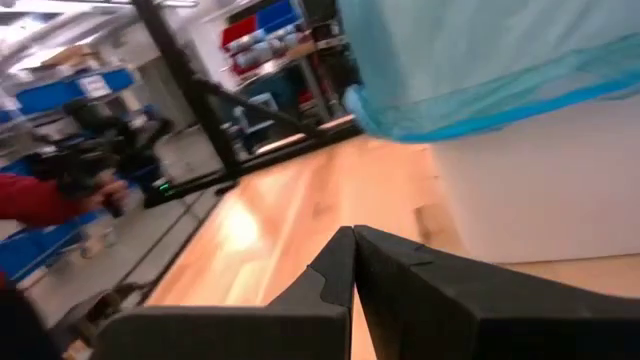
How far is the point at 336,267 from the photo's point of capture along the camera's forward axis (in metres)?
0.07

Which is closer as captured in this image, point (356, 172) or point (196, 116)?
point (356, 172)

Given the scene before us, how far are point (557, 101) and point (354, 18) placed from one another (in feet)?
0.41

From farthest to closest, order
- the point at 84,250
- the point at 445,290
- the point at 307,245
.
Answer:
the point at 84,250 > the point at 307,245 > the point at 445,290

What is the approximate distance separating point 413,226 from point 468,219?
0.335 ft

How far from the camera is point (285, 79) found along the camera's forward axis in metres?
2.50

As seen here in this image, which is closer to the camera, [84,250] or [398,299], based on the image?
[398,299]

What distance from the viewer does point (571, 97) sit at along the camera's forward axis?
6.40 inches

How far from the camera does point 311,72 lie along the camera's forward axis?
8.675 feet

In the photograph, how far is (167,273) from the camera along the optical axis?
476 mm

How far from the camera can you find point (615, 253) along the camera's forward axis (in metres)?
0.23

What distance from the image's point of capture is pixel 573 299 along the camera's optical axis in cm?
4.6

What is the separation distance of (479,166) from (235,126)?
264.9cm

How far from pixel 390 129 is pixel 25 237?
12.826 ft

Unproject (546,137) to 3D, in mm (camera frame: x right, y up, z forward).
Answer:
(138, 27, 196)

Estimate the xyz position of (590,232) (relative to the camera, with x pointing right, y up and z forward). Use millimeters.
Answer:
(189, -36, 224)

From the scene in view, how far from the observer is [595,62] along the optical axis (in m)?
0.16

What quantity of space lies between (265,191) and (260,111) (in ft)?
0.60

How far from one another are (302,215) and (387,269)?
0.40 meters

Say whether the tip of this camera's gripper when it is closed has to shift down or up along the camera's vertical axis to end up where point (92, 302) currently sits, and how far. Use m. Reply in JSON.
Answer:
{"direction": "down", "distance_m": 0.120}

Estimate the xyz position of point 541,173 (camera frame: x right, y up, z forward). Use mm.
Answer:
(145, 5, 210)

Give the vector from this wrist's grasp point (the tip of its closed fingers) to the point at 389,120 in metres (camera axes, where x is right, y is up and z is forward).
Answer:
(0.035, 0.059, 0.105)

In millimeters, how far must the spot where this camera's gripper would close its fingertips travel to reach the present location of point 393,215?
286

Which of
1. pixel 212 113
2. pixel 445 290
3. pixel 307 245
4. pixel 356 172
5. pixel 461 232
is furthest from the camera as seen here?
pixel 212 113

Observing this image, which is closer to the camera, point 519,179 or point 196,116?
point 519,179

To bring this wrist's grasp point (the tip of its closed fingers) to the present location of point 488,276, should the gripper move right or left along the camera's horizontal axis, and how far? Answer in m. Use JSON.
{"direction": "right", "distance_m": 0.019}

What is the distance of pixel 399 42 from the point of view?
0.633 ft
